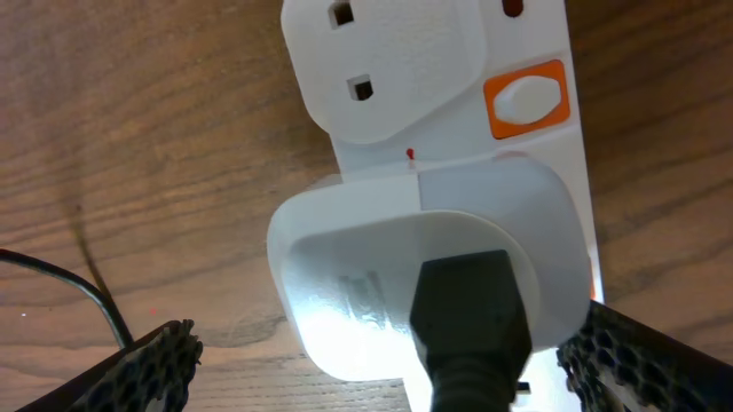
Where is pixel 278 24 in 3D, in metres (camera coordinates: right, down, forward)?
(-0.028, -0.059, 0.122)

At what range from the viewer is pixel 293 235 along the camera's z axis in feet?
0.262

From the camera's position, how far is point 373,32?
0.090 metres

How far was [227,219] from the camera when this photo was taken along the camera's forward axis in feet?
0.489

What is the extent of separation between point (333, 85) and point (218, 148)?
0.216ft

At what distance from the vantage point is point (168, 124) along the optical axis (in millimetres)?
142

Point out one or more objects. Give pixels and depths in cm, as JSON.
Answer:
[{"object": "orange switch", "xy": [527, 97], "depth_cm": 9.2}, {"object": "black lead", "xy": [464, 315], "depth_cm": 5.3}, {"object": "white adapter", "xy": [378, 275], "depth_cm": 7.6}, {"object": "bare outlet", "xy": [378, 69], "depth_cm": 9.3}]

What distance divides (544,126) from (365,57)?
0.159ft

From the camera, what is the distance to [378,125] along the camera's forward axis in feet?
0.318

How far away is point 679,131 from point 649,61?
22mm

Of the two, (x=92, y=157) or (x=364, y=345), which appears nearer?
(x=364, y=345)

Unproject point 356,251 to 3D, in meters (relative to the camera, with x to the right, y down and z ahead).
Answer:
(-0.001, 0.010, 0.076)

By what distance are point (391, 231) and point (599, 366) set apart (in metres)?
0.048

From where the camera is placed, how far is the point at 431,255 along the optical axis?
0.072 metres

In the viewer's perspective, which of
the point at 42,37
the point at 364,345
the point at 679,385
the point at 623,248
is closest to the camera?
the point at 679,385

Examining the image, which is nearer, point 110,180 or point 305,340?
point 305,340

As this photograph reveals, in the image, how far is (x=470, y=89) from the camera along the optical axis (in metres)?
0.091

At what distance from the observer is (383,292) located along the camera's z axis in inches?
3.03
